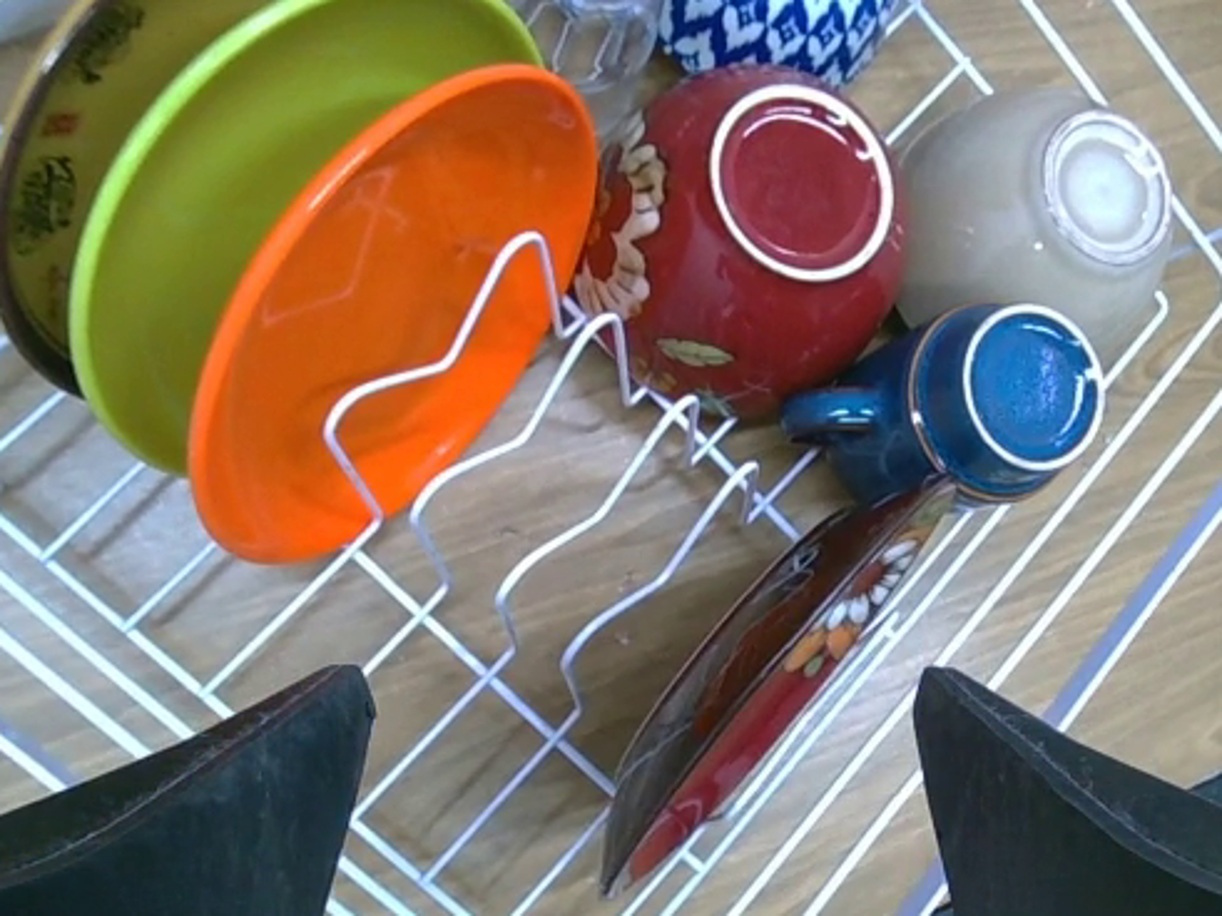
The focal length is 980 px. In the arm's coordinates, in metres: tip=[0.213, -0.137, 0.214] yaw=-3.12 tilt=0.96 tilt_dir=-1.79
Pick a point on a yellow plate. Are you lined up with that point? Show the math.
Yellow plate: at (140, 23)
Where the gripper would land if it went straight down: (480, 643)
Offset right in the image ≈ -0.087 m
Offset up in the image ≈ 0.136 m
Image right, in the arm's axes = (cos(yaw), sin(yaw)) = (cos(-3.12), sin(-3.12)) = (-1.000, -0.022)
Image up, in the arm's axes = (-sin(yaw), cos(yaw)) = (0.022, -1.000)
Move = offset right × image right + offset up × image up = -0.087 × (-1.000, -0.022) + 0.136 × (0.022, -1.000) = (0.090, -0.134) m
Target = tip + move = (0.213, -0.137) + (0.090, -0.134) = (0.303, -0.271) m
Distance to move = √(0.090² + (-0.134)²) = 0.161 m
Lined up (within 0.02 m)? 0.161 ≥ 0.02, so no
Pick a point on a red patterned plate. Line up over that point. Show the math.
Red patterned plate: at (782, 640)
Where the gripper would land if it went straight down: (480, 643)
Offset right in the image ≈ 0.052 m
Offset up in the image ≈ 0.005 m
Image right, in the arm's axes = (cos(yaw), sin(yaw)) = (cos(-3.12), sin(-3.12)) = (-1.000, -0.022)
Image up, in the arm's axes = (-sin(yaw), cos(yaw)) = (0.022, -1.000)
Move = offset right × image right + offset up × image up = 0.052 × (-1.000, -0.022) + 0.005 × (0.022, -1.000) = (-0.052, -0.006) m
Target = tip + move = (0.213, -0.137) + (-0.052, -0.006) = (0.161, -0.143) m
Distance to move = √((-0.052)² + (-0.006)²) = 0.052 m
Lined up already (within 0.02 m)? 0.052 ≥ 0.02, so no
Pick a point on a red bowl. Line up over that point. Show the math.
Red bowl: at (750, 230)
Where the gripper would land if it went straight down: (480, 643)
Offset right in the image ≈ 0.065 m
Offset up in the image ≈ 0.121 m
Image right, in the arm's axes = (cos(yaw), sin(yaw)) = (cos(-3.12), sin(-3.12)) = (-1.000, -0.022)
Image up, in the arm's axes = (-sin(yaw), cos(yaw)) = (0.022, -1.000)
Move = offset right × image right + offset up × image up = 0.065 × (-1.000, -0.022) + 0.121 × (0.022, -1.000) = (-0.062, -0.122) m
Target = tip + move = (0.213, -0.137) + (-0.062, -0.122) = (0.151, -0.259) m
Distance to move = √((-0.062)² + (-0.122)²) = 0.137 m
Lined up already (within 0.02 m)? 0.137 ≥ 0.02, so no
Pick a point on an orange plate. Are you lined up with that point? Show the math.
Orange plate: at (357, 292)
Where the gripper would land if it went straight down: (480, 643)
Offset right in the image ≈ -0.042 m
Offset up in the image ≈ 0.089 m
Image right, in the arm's axes = (cos(yaw), sin(yaw)) = (cos(-3.12), sin(-3.12)) = (-1.000, -0.022)
Image up, in the arm's axes = (-sin(yaw), cos(yaw)) = (0.022, -1.000)
Move = offset right × image right + offset up × image up = -0.042 × (-1.000, -0.022) + 0.089 × (0.022, -1.000) = (0.044, -0.088) m
Target = tip + move = (0.213, -0.137) + (0.044, -0.088) = (0.257, -0.225) m
Distance to move = √(0.044² + (-0.088)²) = 0.098 m
Lined up (within 0.02 m)? 0.098 ≥ 0.02, so no
